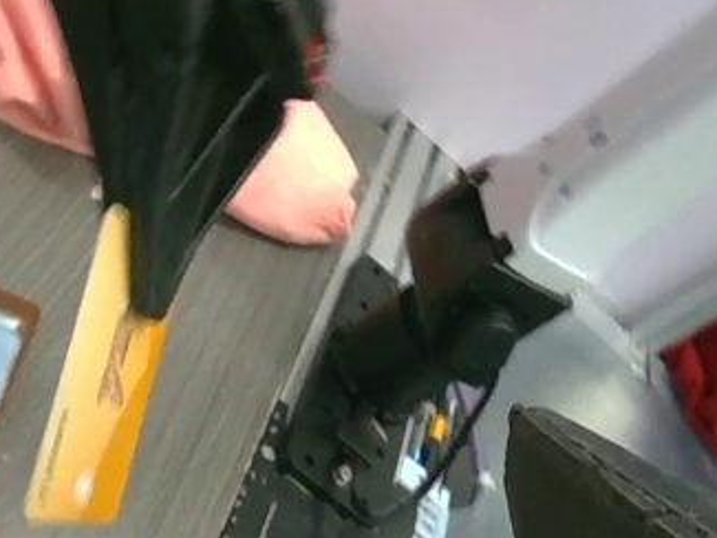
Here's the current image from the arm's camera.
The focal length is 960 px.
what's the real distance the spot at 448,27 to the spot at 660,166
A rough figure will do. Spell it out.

thirty-eight centimetres

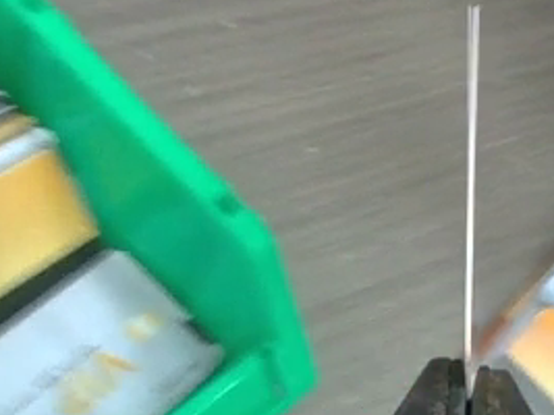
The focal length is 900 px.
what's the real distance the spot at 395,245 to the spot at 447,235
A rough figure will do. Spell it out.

three centimetres

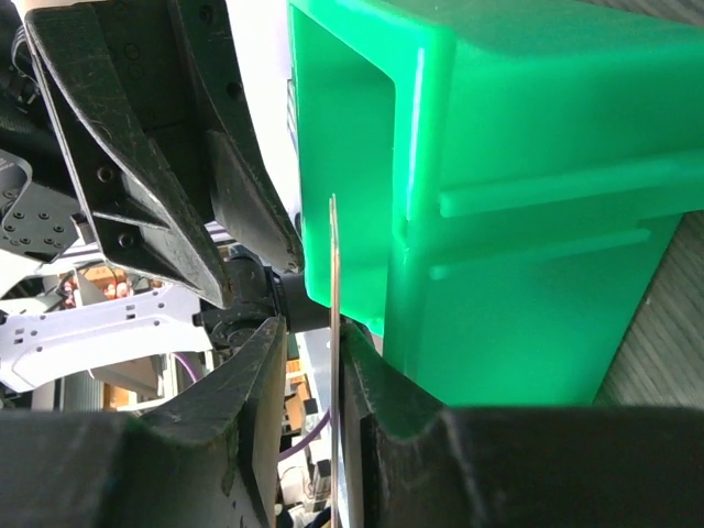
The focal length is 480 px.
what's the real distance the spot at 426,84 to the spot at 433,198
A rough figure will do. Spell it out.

two centimetres

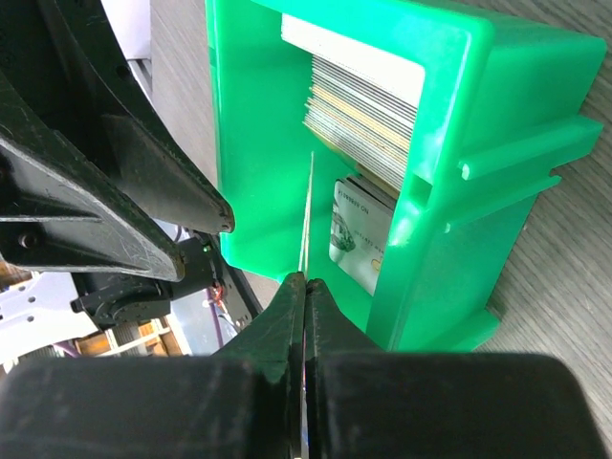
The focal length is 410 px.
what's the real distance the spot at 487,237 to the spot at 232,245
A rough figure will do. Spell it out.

thirteen centimetres

